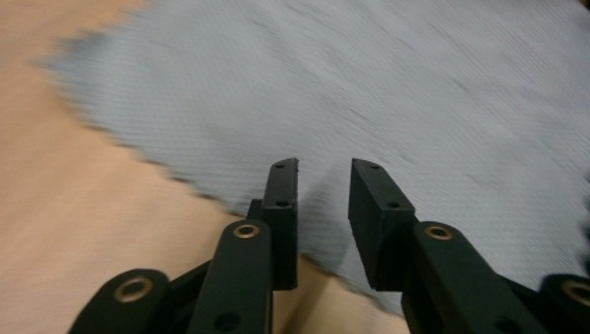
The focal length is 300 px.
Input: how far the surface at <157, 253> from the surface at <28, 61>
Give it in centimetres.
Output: About 11 cm
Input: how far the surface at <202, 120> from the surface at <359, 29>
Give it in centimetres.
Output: About 11 cm
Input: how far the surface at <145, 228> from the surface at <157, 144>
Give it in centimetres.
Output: About 4 cm
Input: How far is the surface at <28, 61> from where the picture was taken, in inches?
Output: About 5 in
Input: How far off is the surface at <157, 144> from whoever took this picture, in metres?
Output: About 0.13 m
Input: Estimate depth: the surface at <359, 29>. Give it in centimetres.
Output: About 18 cm
